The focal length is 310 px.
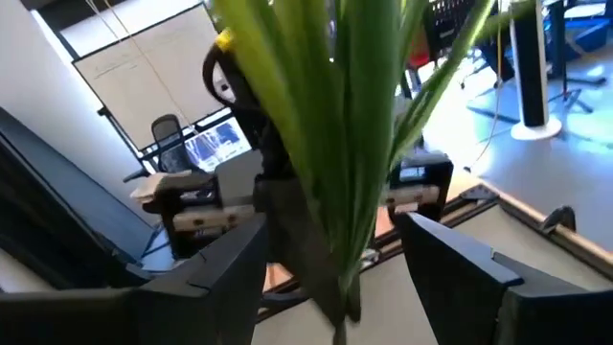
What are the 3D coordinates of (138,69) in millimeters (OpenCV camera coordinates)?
(-1596, -944, 2824)

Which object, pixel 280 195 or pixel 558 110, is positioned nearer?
pixel 280 195

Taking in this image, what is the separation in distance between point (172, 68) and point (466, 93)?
2960 millimetres

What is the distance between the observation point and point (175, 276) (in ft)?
0.21

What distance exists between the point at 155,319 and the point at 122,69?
133.20 inches

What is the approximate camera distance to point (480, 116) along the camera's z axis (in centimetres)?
280.8

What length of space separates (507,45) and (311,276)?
2.73 metres

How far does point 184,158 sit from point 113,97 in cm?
87.1

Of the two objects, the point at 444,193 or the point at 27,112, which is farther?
the point at 27,112

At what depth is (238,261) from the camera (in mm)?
72

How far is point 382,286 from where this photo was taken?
24.24 inches

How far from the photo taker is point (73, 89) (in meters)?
2.82

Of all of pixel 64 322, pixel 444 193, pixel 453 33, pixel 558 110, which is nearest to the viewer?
pixel 64 322

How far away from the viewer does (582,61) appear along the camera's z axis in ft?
9.41

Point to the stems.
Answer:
[340, 144]

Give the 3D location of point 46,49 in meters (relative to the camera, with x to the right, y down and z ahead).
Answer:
(-2.359, -1.091, 2.727)

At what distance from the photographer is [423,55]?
2.17 meters

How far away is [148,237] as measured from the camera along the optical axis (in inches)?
132.68
